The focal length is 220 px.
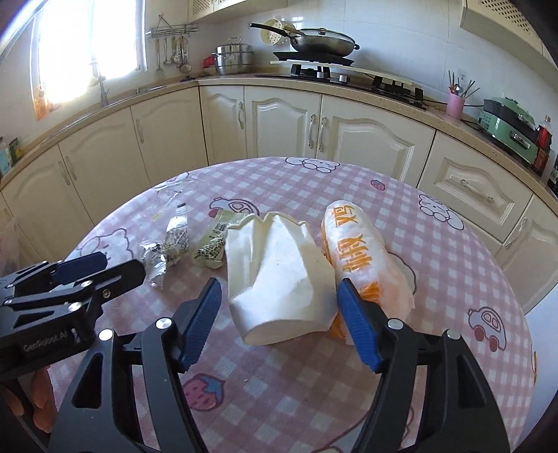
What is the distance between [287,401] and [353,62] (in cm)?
135.9

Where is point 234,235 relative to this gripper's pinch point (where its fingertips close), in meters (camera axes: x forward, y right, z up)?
(0.022, -0.033, 0.030)

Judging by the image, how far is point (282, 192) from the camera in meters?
0.256

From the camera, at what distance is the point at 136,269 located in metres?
0.117

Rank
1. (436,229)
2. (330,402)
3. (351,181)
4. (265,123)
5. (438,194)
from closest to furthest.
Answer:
(330,402) → (436,229) → (351,181) → (438,194) → (265,123)

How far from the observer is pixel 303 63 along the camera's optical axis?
2.466 feet

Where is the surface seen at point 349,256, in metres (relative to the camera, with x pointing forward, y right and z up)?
(0.134, 0.046, -0.020)

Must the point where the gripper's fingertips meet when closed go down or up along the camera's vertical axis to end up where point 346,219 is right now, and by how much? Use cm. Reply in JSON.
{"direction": "up", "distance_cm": 4.2}

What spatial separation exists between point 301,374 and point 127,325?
13.6cm

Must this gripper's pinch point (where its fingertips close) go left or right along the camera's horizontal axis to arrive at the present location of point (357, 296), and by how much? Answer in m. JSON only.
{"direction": "right", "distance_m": 0.037}

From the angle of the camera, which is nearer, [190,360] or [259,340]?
[190,360]

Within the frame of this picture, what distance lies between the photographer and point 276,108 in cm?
80.1

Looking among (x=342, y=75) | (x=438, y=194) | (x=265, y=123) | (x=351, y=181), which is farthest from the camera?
(x=265, y=123)

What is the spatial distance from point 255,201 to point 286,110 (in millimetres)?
695

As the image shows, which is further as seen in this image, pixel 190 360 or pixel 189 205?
pixel 189 205

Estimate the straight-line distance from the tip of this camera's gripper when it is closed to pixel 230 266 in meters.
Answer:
0.035

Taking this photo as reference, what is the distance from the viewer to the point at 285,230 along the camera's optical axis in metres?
0.141

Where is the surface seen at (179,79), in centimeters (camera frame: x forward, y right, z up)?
(131.5, -80.6, 119.9)

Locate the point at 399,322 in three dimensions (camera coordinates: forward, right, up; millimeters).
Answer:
(71, 49, -39)

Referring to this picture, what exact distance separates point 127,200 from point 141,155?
0.889 ft

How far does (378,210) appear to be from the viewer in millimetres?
233

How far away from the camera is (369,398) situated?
0.097 m

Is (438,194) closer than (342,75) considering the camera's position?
Yes

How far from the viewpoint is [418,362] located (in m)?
0.058

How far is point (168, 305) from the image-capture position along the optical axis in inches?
5.73

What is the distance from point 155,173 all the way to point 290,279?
4.185 feet

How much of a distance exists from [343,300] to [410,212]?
193 millimetres
